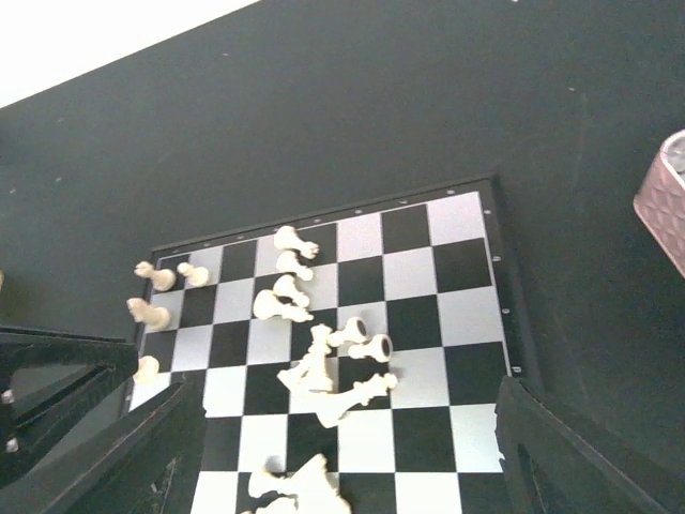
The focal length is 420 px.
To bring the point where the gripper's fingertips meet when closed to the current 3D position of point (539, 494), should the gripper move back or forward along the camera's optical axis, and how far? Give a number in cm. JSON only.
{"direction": "back", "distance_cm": 1.7}

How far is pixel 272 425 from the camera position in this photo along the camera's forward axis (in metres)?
0.250

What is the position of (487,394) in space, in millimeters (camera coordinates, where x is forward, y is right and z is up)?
(214, 77, -70)

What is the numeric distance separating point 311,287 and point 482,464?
0.466 feet

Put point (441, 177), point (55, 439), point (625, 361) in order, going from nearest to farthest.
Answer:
point (55, 439) < point (625, 361) < point (441, 177)

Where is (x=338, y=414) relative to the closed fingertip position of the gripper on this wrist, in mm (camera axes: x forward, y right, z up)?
(131, -2, -52)

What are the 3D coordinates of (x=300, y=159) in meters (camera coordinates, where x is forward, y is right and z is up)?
(0.355, -0.032, 0.084)

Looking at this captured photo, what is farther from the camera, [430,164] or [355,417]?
[430,164]

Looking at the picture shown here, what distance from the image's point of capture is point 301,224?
306mm

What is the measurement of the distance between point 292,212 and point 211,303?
3.69 inches

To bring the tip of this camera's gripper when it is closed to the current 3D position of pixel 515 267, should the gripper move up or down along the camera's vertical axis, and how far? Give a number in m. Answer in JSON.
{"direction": "up", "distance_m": 0.028}

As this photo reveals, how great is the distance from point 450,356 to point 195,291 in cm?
19.4

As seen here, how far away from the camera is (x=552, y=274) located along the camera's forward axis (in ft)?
0.789

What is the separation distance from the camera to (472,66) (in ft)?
1.070

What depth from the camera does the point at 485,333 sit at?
22.7 cm

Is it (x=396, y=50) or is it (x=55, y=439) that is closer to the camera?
(x=55, y=439)

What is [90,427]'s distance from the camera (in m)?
0.323

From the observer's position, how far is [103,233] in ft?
1.372

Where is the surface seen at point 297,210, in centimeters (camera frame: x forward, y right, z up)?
(33.3, -3.3, 3.8)

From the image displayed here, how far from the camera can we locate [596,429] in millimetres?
67

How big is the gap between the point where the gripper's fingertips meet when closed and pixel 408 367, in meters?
0.147

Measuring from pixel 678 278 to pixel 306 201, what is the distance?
24.0 centimetres

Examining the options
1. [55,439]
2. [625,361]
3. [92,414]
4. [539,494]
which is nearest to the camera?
[539,494]

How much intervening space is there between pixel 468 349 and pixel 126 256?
1.043ft

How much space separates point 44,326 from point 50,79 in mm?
464

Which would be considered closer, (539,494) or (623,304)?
(539,494)

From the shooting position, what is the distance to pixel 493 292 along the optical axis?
234mm
